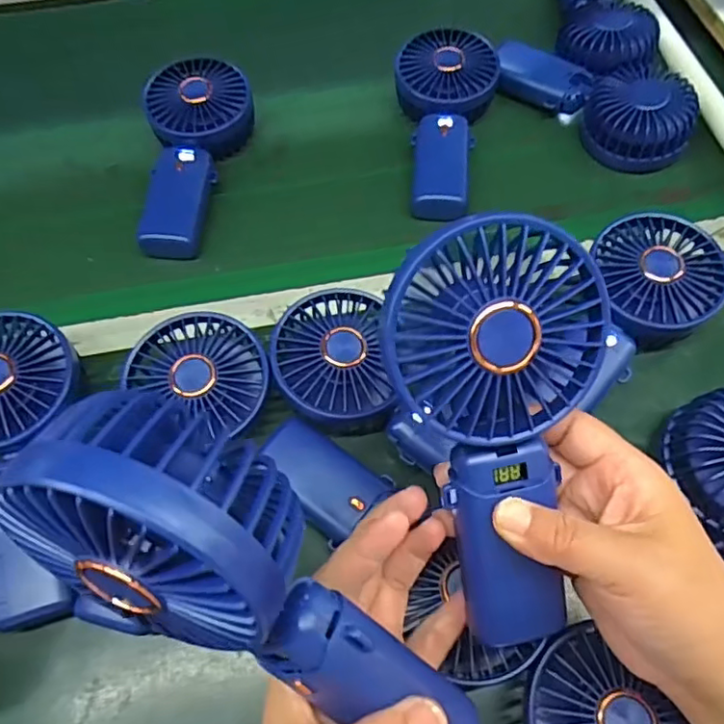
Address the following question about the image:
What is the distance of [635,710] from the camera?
0.945 ft

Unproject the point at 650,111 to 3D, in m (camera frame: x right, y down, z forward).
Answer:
(0.227, -0.197, 0.476)

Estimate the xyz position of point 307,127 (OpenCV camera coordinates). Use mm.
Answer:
(-48, -208, 538)

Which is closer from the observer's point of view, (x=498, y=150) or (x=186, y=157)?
(x=186, y=157)

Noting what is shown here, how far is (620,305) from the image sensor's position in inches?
15.31

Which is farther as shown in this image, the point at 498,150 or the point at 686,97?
the point at 498,150

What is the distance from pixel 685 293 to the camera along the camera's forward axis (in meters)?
0.398

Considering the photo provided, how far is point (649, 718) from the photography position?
28.5 centimetres

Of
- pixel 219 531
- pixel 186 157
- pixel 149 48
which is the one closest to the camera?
pixel 219 531

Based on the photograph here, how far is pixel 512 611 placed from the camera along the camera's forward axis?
263 millimetres

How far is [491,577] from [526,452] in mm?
57

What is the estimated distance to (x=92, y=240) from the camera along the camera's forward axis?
484 mm

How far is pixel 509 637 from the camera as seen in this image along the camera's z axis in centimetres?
26.5

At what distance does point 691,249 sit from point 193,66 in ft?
1.360

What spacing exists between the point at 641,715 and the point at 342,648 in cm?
18.1

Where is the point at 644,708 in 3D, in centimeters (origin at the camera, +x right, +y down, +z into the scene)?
(13.4, 16.4, 28.6)

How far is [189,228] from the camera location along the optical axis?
45.7cm

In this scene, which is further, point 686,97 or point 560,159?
point 560,159

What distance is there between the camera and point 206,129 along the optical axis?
48.8cm

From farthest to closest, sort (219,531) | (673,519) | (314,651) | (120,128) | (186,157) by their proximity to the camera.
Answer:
(120,128)
(186,157)
(673,519)
(314,651)
(219,531)

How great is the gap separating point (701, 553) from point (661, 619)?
0.031 metres

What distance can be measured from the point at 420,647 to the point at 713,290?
0.291 metres

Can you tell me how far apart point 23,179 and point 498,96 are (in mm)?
415
